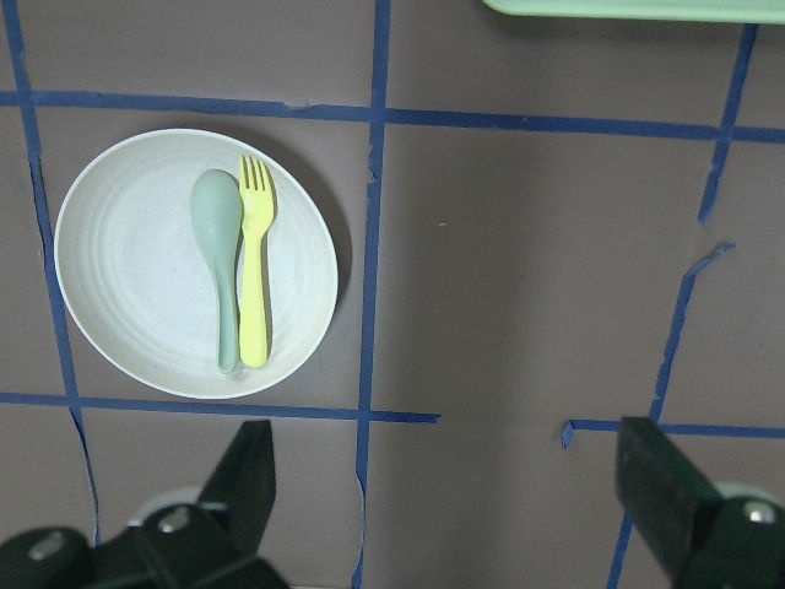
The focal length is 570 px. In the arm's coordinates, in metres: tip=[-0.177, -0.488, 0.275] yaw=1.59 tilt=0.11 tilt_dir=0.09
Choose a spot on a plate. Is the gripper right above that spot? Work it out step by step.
Plate: at (136, 296)
Where the gripper would land: (423, 228)
Offset right in the picture ~ -0.216 m
Offset up in the picture ~ -0.047 m
Picture right, in the arm's axes = (cos(yaw), sin(yaw)) = (cos(1.59), sin(1.59)) = (-0.019, 1.000)
Picture up, in the arm's axes = (-sin(yaw), cos(yaw)) = (-1.000, -0.019)
Move = offset right * picture right + offset up * picture up = -0.216 * (-0.019, 1.000) + (-0.047) * (-1.000, -0.019) = (0.051, -0.215) m
Target = tip + move = (-0.177, -0.488) + (0.051, -0.215) = (-0.126, -0.703) m
Distance to move = sqrt(0.051**2 + (-0.215)**2) = 0.221 m
Lined up (within 0.02 m)? 0.221 >= 0.02, so no
